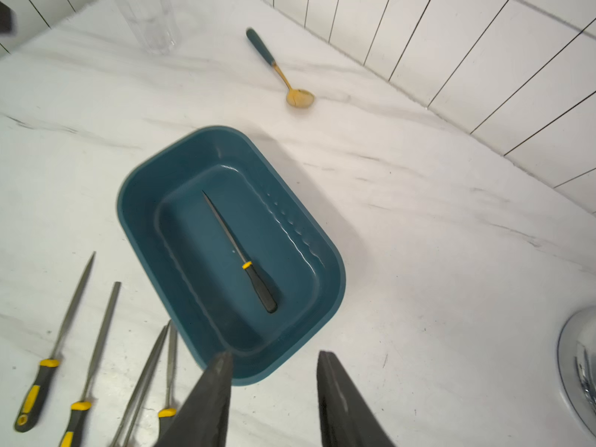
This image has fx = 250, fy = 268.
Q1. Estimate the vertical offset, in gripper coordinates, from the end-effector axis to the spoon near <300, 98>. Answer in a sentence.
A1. The up/down offset of the spoon near <300, 98> from the tool axis, in the gripper's frame, is 8 cm up.

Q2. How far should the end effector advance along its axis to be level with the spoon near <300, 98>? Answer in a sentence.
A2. The remaining forward travel before the fingers are even with the spoon near <300, 98> is 37 cm.

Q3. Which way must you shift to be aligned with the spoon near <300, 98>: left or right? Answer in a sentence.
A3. To bring the tool in line with the spoon near <300, 98>, nudge it right.

